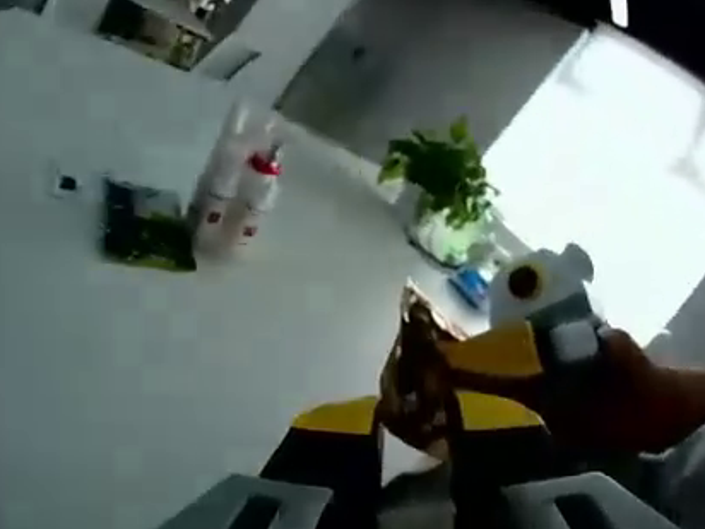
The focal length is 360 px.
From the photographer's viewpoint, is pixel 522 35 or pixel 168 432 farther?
pixel 522 35

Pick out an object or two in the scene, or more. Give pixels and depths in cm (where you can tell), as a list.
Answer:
- flat green packet [142, 226]: 37.5 cm
- potted plant [442, 175]: 108.2 cm
- white table [23, 332]
- crumpled gold-brown foil sachet [416, 370]: 13.0 cm

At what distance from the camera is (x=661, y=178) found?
66.30 inches

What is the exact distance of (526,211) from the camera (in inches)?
89.85

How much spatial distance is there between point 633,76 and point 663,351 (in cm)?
198.8

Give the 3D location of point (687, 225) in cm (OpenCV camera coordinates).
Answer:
(209.4, -19.8, 156.5)

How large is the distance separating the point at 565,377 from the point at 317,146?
123.7cm

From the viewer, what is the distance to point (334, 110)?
3313 mm

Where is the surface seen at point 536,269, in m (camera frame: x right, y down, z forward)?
(0.122, 0.005, 0.222)

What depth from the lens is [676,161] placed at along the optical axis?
1605 mm

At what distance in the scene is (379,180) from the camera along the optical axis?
4.477 feet

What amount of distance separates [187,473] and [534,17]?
3352 mm

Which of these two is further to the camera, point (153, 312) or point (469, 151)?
point (469, 151)

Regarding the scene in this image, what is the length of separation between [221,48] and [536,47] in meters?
2.33

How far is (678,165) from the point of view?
1.60 meters

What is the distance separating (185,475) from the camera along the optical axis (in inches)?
8.35

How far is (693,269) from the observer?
152.5 cm

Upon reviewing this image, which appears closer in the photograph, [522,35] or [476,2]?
[522,35]
